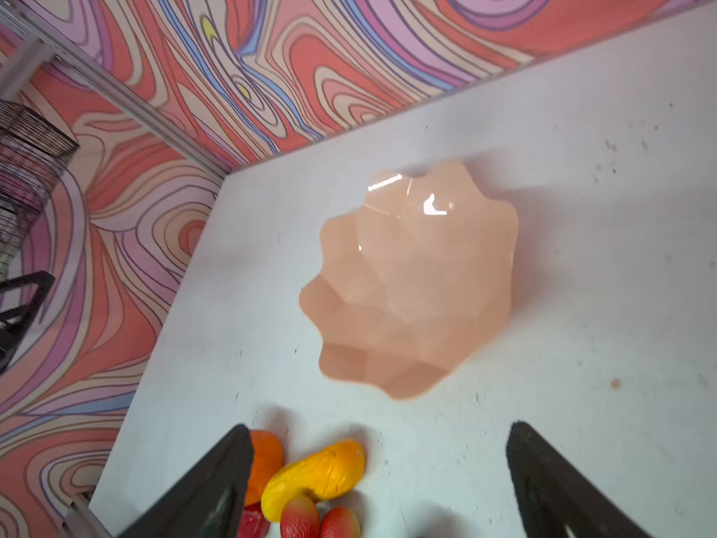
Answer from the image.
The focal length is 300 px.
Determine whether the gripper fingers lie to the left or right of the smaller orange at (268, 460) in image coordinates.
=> Right.
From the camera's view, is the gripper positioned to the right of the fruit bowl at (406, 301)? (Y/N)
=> N.
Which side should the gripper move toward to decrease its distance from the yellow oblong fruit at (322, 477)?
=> Left.
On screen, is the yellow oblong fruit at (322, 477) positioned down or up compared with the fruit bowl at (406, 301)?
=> Down.
